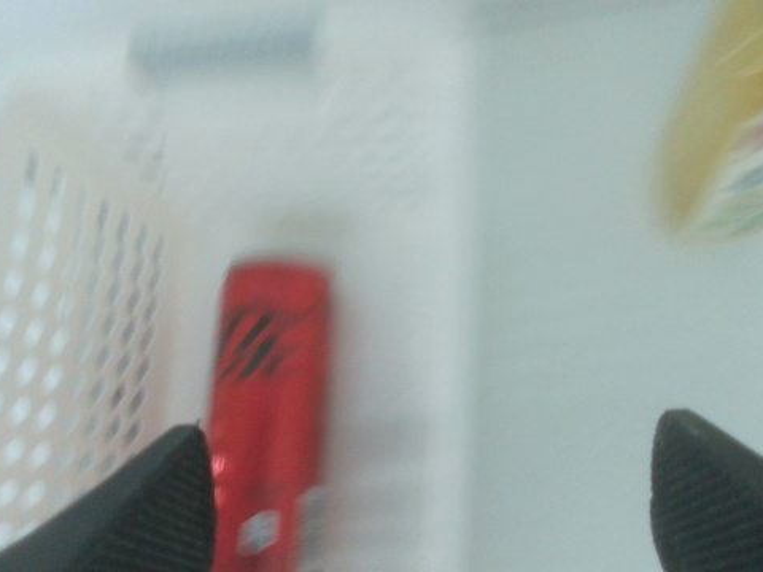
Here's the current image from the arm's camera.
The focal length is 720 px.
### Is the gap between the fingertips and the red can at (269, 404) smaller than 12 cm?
no

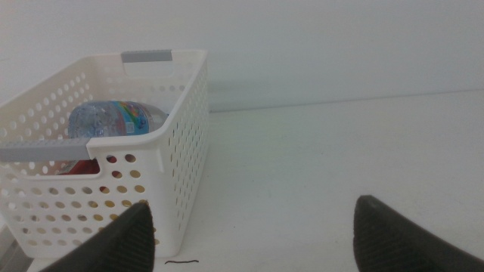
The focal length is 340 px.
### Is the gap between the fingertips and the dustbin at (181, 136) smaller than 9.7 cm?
no

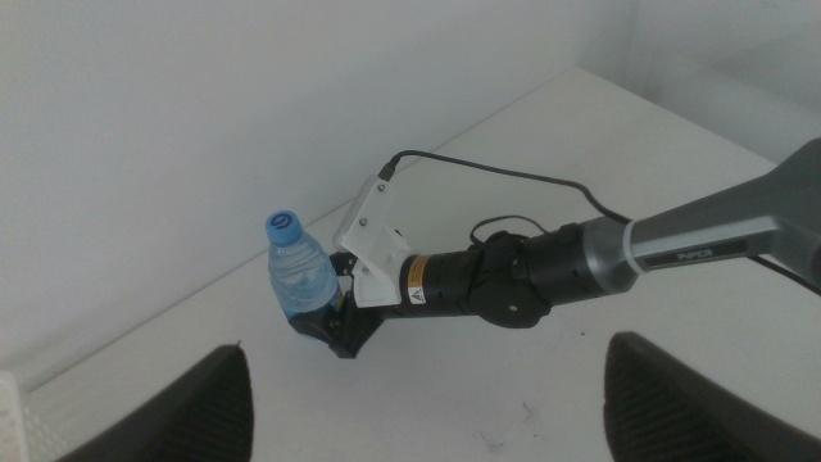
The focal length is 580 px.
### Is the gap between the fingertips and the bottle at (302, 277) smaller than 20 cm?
no

